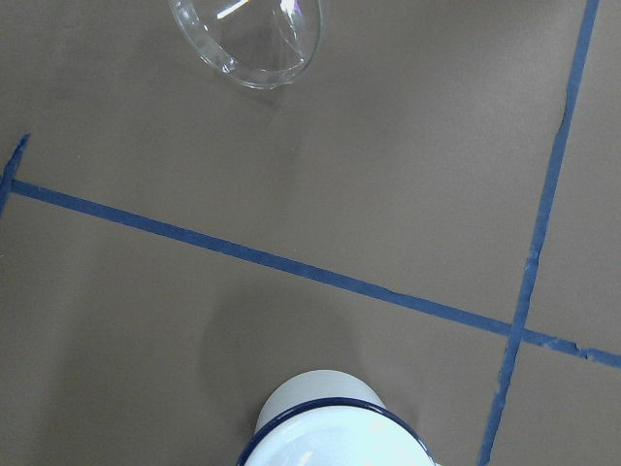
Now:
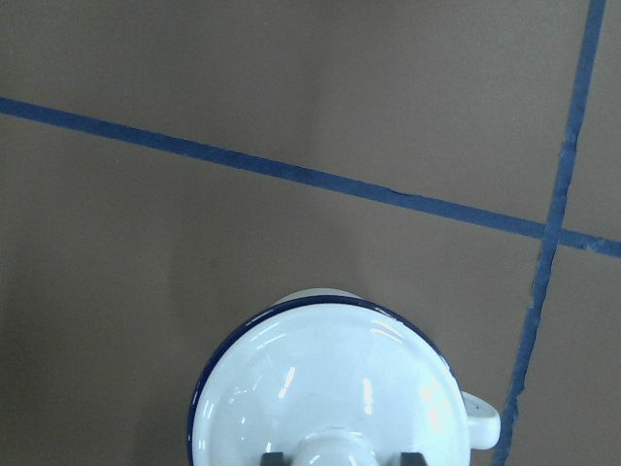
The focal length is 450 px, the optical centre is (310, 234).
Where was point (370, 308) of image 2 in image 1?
[373, 410]
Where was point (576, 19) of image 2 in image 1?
[541, 159]
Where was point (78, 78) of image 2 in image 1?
[134, 183]
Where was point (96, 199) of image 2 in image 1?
[142, 285]
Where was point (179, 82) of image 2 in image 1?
[218, 191]
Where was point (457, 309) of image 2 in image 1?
[437, 391]
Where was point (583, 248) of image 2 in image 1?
[541, 345]
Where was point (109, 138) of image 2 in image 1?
[157, 234]
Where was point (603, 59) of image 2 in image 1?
[561, 192]
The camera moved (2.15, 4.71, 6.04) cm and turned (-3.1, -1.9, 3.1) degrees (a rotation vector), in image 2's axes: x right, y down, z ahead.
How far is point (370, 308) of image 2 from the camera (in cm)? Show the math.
Match in image 1: (373, 410)
Lens distortion: small
Corrected for the turn = (373, 410) rotated by (3.1, 1.9, -3.1) degrees = (396, 379)
Parallax in y = 379 - 308 = 71 px
Pixels from centre = 379 - 234 = 145 px
Depth = (focal length · move down - pixels from centre · move ahead) / parallax = (450 · 4.71 - 145 · 6.04) / 71 = (2119.5 - 875.8) / 71 = 1243.7 / 71 = 17.5 cm
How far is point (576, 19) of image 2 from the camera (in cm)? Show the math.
Match in image 1: (541, 159)
Lens distortion: small
Corrected for the turn = (541, 159) rotated by (3.1, 1.9, -3.1) degrees = (558, 119)
Parallax in y = 119 - 19 = 100 px
Pixels from centre = 119 - 234 = -115 px
Depth = (focal length · move down - pixels from centre · move ahead) / parallax = (450 · 4.71 - (-115) · 6.04) / 100 = (2119.5 - (-694.6)) / 100 = 2814.1 / 100 = 28.1 cm
